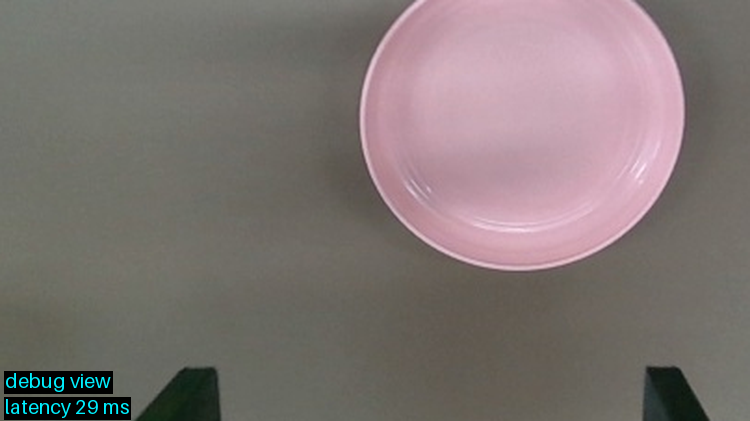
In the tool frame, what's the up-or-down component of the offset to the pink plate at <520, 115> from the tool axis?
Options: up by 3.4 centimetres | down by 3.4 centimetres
up by 3.4 centimetres
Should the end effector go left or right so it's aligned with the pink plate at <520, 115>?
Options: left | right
right
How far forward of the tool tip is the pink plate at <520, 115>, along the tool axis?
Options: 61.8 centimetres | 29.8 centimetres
29.8 centimetres
